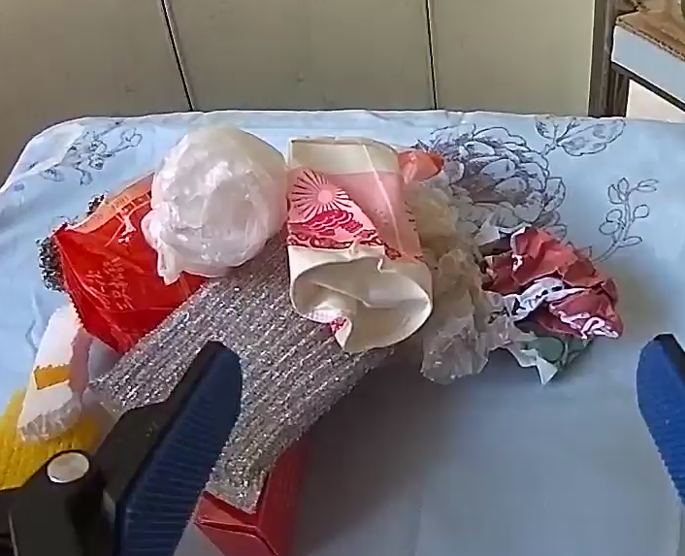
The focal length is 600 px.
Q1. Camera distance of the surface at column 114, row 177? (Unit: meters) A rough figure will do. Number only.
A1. 0.42

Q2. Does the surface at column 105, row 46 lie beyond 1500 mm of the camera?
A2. no

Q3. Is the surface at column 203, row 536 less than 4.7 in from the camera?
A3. no

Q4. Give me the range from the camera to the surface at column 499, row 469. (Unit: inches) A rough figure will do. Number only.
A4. 9

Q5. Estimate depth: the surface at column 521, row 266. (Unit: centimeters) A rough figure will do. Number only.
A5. 24

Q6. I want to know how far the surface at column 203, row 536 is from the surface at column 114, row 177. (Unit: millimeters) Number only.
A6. 284

